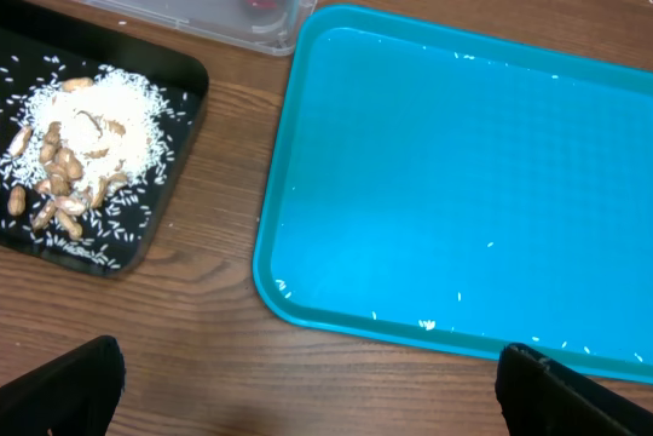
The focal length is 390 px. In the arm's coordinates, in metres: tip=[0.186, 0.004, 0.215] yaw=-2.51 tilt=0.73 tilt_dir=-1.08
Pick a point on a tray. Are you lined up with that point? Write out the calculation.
Tray: pixel (481, 194)
Where the gripper would land if lowered vertically: (274, 334)
Gap right in the picture ≈ 0.185 m
Gap up in the picture ≈ 0.126 m
Picture right, in the arm's axes = (cos(yaw), sin(yaw)) = (cos(-2.51), sin(-2.51)) = (-0.807, -0.590)
Picture up, in the arm's axes = (-sin(yaw), cos(yaw)) = (0.590, -0.807)
Move = gap right * picture right + gap up * picture up = 0.185 * (-0.807, -0.590) + 0.126 * (0.590, -0.807) = (-0.075, -0.211) m
Goal = tip + move = (0.186, 0.004) + (-0.075, -0.211) = (0.111, -0.207) m
Length of the move = sqrt((-0.075)^2 + (-0.211)^2) = 0.224 m
Lined up (within 0.02 m)? 0.224 >= 0.02, so no
